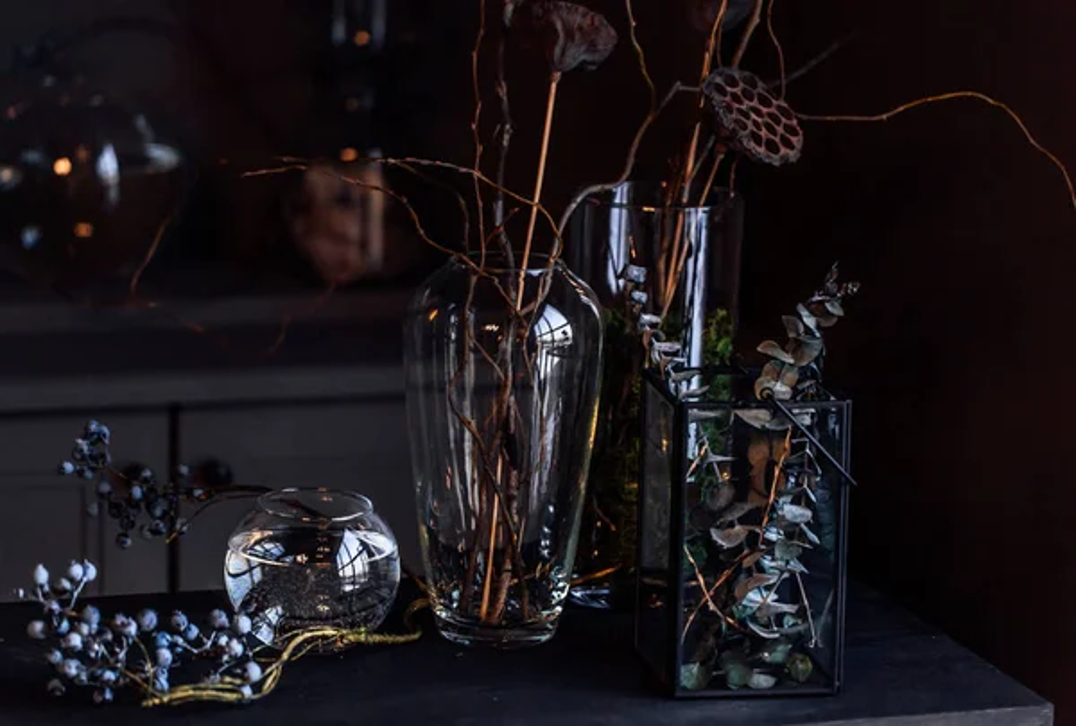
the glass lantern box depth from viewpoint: 183 cm.
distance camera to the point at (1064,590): 189 cm.
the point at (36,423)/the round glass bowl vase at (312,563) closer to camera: The round glass bowl vase at (312,563).
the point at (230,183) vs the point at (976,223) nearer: The point at (976,223).
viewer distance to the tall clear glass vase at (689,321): 199 cm.
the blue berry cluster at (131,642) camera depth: 186 cm.
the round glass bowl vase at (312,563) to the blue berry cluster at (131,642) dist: 16 cm.
